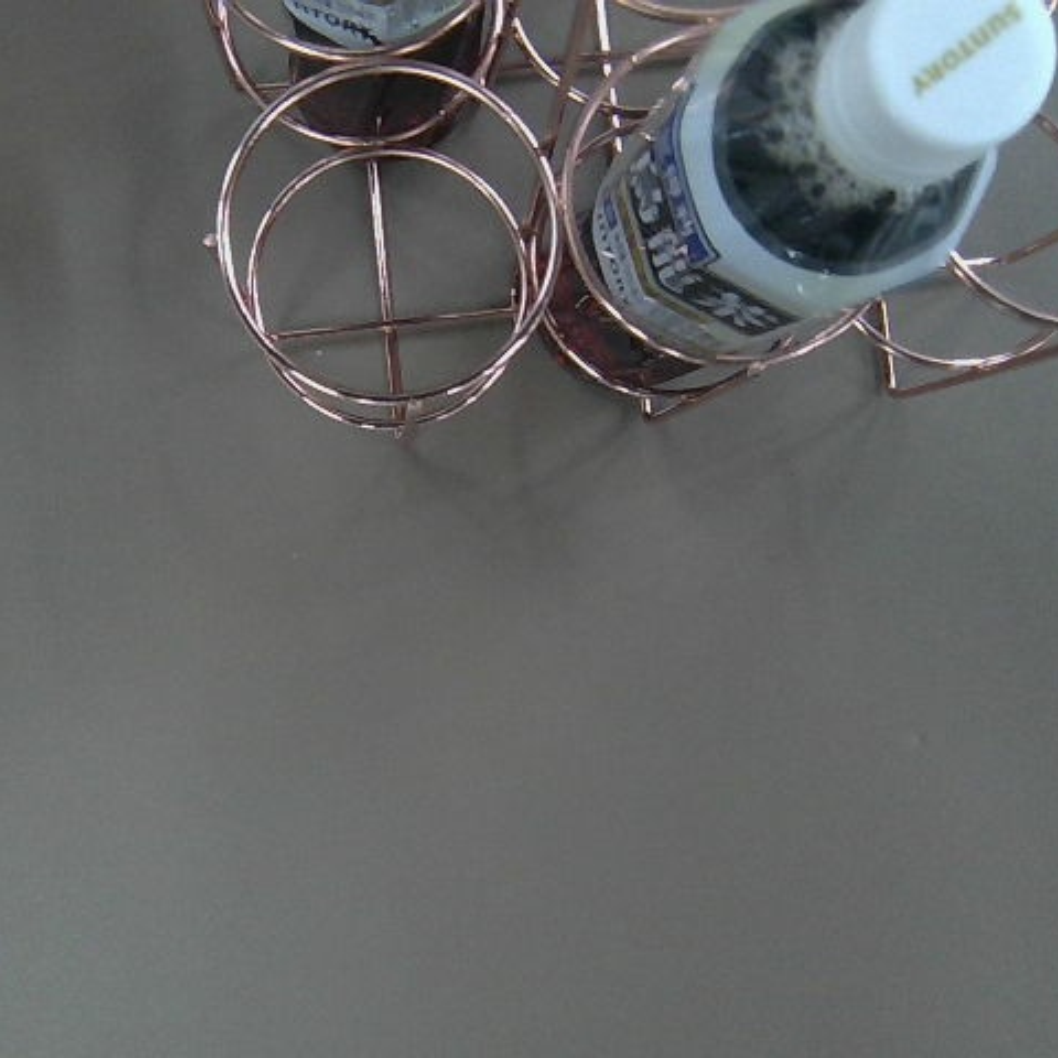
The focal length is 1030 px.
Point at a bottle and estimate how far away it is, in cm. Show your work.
Position in the image: (810, 175)
Edges: (702, 58), (949, 253)
Size in pixels = sqrt((949 - 702)**2 + (253 - 58)**2) = 315 px
True size ~ 6.1 cm
Depth = focal length * true size / size in pixels = 1030 * 6.1 / 315 = 19.9 cm
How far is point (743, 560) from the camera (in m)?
0.367
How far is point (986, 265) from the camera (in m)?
0.369
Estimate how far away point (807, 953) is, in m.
0.364
